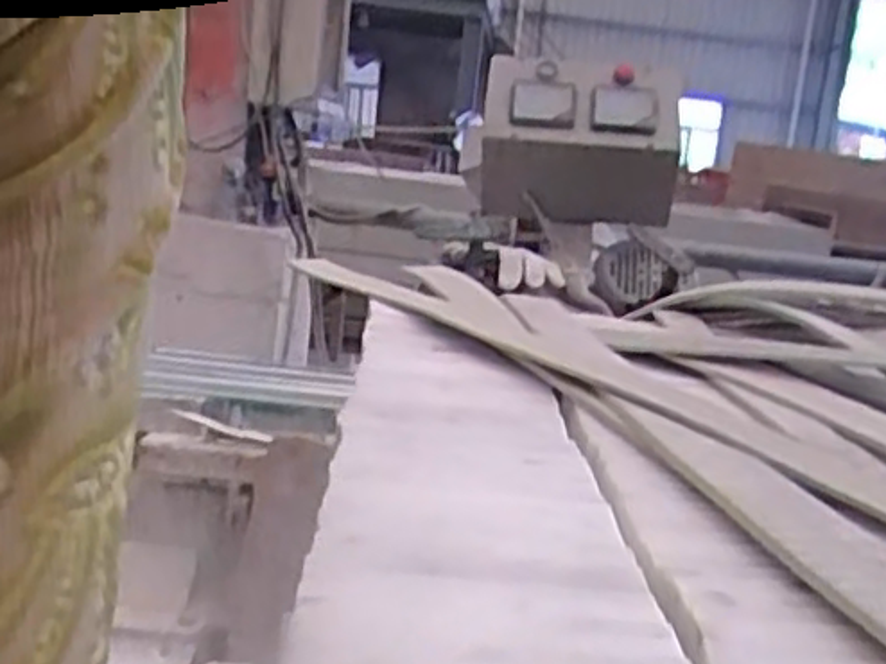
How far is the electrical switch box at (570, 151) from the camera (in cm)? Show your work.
Endpoints: (463, 144), (680, 144)
Physical size ≈ 27.8 cm
Apparent size = 680 - 463 = 217 px
Focal length ≈ 1070 px
Depth = focal length × physical size / apparent size = 1070 × 27.8 / 217 = 137.1 cm
